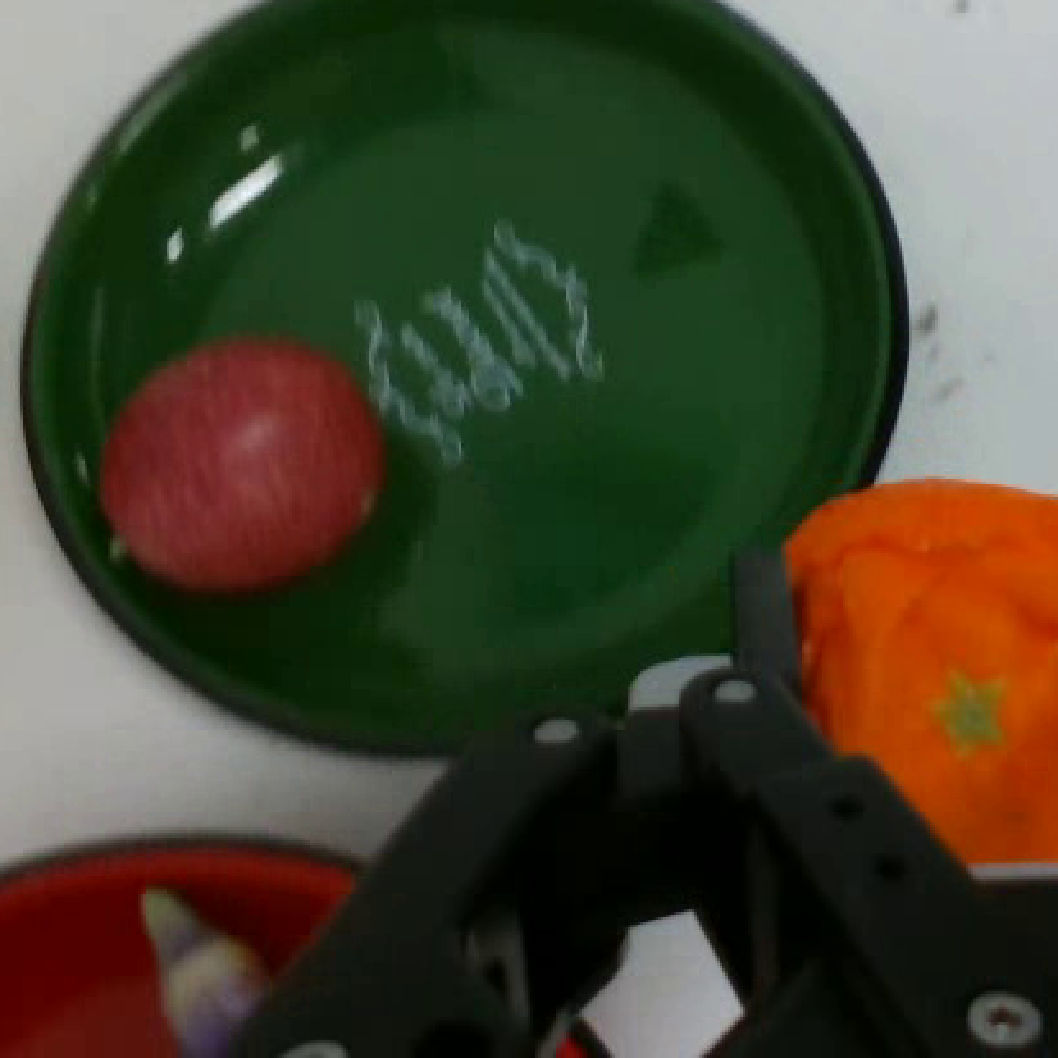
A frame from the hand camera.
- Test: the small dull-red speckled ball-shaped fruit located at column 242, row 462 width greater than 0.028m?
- Yes
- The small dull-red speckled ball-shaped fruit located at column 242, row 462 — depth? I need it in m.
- ~0.355m
